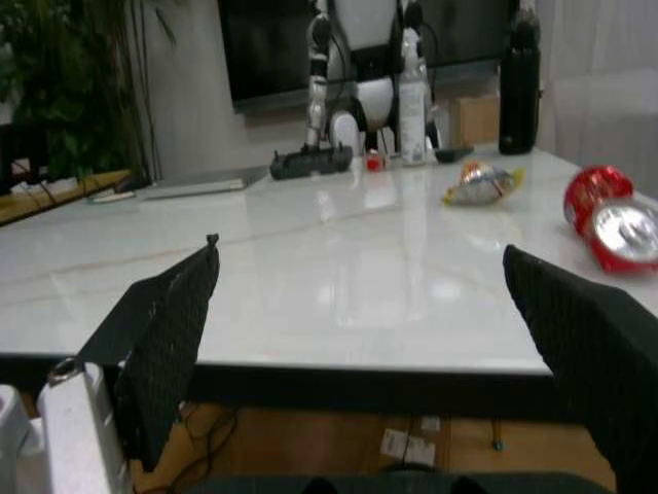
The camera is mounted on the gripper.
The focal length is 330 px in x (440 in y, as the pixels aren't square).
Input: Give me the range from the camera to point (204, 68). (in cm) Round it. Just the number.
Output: 262
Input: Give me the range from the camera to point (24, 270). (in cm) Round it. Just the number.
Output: 53
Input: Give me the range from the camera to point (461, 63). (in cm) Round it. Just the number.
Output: 217
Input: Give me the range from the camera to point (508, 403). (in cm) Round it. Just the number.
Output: 23
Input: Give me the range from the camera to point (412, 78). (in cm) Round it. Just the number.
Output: 71
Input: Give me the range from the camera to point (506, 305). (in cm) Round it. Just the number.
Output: 27
